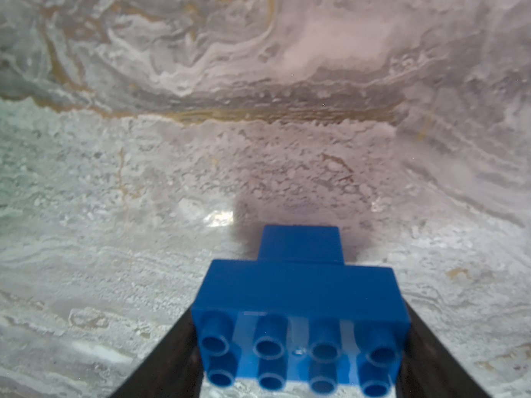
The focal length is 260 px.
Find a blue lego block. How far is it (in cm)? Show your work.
Position in the image: (295, 315)
Edges: (192, 304), (407, 314)
Apparent size = √((407 - 192)² + (314 - 304)²) = 215 px
Actual size ≈ 6.4 cm
Depth = focal length × actual size / apparent size = 260 × 6.4 / 215 = 7.7 cm
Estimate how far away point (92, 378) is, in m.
0.159
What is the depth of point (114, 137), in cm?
9.7
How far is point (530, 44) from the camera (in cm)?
8.0
